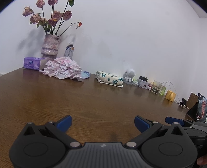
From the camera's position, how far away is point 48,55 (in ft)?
1.818

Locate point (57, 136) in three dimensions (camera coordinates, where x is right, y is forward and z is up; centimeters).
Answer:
(-3.7, 6.6, -3.5)

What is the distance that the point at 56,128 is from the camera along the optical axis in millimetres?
77

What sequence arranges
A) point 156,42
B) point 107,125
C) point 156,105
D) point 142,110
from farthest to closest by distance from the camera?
point 156,42 > point 156,105 > point 142,110 > point 107,125

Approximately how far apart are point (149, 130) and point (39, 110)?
0.725 ft

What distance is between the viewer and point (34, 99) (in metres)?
0.218

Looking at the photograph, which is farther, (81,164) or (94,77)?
(94,77)

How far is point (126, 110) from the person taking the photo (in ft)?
1.050

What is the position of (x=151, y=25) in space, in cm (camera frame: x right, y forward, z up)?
(47.7, 67.9, 67.0)

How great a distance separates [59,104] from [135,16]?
92.8cm

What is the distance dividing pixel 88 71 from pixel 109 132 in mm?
646

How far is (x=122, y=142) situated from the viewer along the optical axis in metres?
0.177

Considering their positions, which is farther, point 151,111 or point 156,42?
point 156,42

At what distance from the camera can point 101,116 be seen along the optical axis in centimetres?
24.7

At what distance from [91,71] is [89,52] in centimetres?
16.1

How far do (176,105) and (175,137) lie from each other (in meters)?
0.775

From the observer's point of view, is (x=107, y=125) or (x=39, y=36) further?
(x=39, y=36)

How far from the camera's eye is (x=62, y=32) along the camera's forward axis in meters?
0.598

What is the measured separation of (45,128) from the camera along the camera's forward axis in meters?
0.080

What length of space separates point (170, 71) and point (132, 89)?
0.688 metres

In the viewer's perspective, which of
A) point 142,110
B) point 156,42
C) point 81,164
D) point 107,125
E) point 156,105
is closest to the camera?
point 81,164

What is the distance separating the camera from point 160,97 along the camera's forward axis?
67.8cm

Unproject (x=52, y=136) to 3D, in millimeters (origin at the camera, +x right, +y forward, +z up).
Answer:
(-46, 72, -39)
